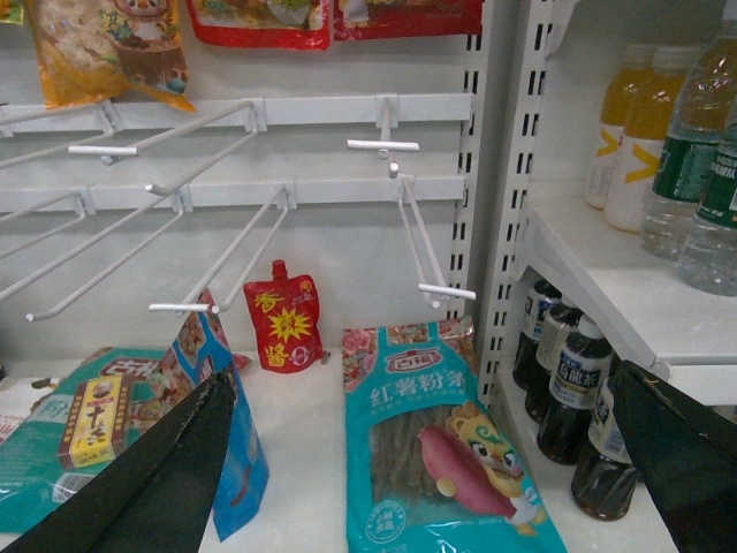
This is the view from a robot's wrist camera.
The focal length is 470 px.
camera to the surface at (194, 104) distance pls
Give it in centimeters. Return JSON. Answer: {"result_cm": 51.6}
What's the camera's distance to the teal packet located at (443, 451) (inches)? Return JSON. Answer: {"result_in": 19.2}
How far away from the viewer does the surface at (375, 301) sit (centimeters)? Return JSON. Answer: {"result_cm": 69.5}
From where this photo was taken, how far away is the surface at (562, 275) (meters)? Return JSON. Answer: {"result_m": 0.488}
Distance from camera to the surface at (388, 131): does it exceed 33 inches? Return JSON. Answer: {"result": false}
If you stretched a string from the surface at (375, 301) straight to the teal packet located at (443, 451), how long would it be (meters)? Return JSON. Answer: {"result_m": 0.267}
